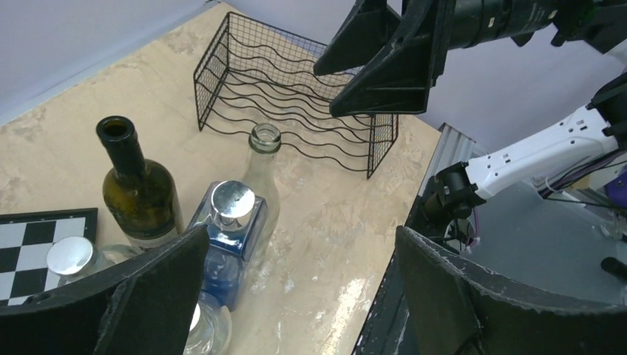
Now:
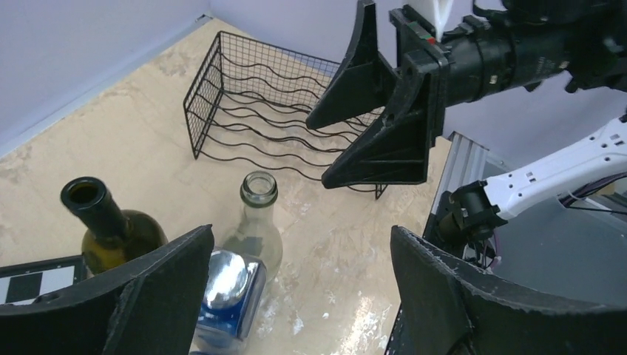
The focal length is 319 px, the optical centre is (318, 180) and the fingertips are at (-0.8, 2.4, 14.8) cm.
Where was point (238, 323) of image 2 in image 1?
[242, 246]
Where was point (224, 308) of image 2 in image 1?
[232, 232]
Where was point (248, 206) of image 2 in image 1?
[255, 152]
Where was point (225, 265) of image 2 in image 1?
[236, 192]
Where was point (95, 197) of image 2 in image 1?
[124, 133]
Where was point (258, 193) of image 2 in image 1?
[265, 140]
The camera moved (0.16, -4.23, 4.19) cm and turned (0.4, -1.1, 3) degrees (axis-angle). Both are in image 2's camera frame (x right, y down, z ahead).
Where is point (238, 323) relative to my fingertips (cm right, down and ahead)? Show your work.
In image 1: (242, 246)
Lens distortion: small
Corrected for the turn = (242, 246) rotated by (-0.4, 1.1, -3) degrees = (252, 252)
Shift in y = 252 − 323 = -71 px
Pixels from centre = 252 − 180 = 72 px
Depth = (focal length × move down − pixels from centre × move ahead) ÷ shift = (319 × (-4.23) − 72 × 4.19) ÷ (-71) = (-1349.37 − 301.68) ÷ (-71) = -1651.05 ÷ (-71) = 23.3 cm
Right of the camera = (x − centre x) × depth ÷ focal length = (238 − 318) × 23.3 ÷ 319 = -5.8 cm
Down from the camera = (y − centre y) × depth ÷ focal length = (323 − 180) × 23.3 ÷ 319 = 10.4 cm
Offset = (right, down, depth) − fingertips = (-5.8, 10.4, 23.3) − (-0.8, 2.4, 14.8) = (-5.0, 8.0, 8.5) cm
Between the fingers? no
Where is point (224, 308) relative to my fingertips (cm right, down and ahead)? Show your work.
In image 1: (232, 232)
Lens distortion: small
Corrected for the turn = (232, 232) rotated by (-0.4, 1.1, -3) degrees = (241, 238)
Shift in y = 238 − 308 = -70 px
Pixels from centre = 238 − 180 = 58 px
Depth = (focal length × move down − pixels from centre × move ahead) ÷ shift = (319 × (-4.23) − 58 × 4.19) ÷ (-70) = (-1349.37 − 243.02) ÷ (-70) = -1592.39 ÷ (-70) = 22.7 cm
Right of the camera = (x − centre x) × depth ÷ focal length = (224 − 318) × 22.7 ÷ 319 = -6.7 cm
Down from the camera = (y − centre y) × depth ÷ focal length = (308 − 180) × 22.7 ÷ 319 = 9.1 cm
Offset = (right, down, depth) − fingertips = (-6.7, 9.1, 22.7) − (-0.8, 2.4, 14.8) = (-5.9, 6.7, 7.9) cm
Between the fingers? no
